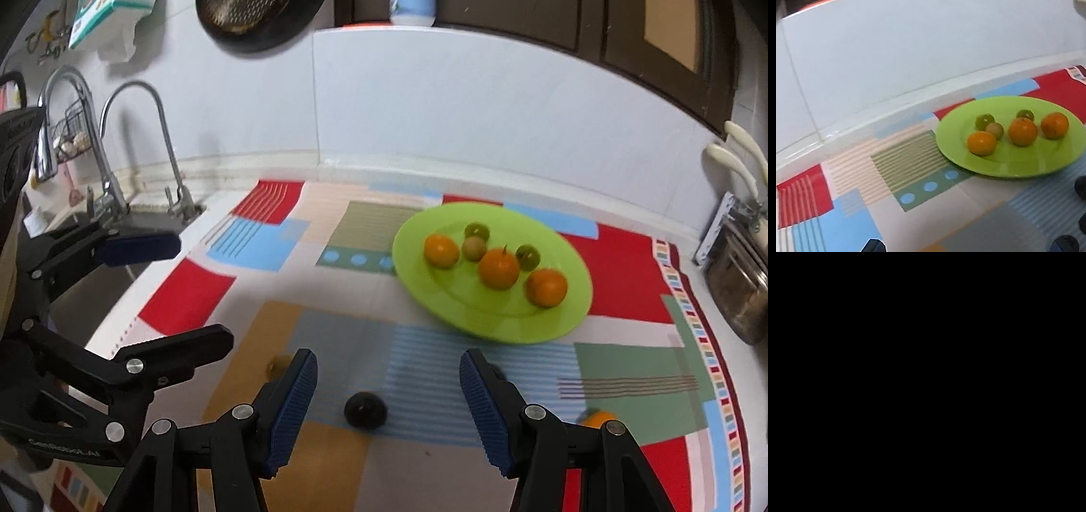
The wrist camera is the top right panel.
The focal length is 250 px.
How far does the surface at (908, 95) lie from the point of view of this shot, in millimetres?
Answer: About 411 millimetres
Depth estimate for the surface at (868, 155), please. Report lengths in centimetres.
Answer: About 36.1 centimetres
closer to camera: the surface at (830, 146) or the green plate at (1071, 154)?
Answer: The green plate at (1071, 154)
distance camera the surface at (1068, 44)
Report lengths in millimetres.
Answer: About 543 millimetres
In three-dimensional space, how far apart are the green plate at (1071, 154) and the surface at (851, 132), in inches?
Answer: About 12.4 inches
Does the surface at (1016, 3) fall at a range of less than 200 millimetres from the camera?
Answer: No
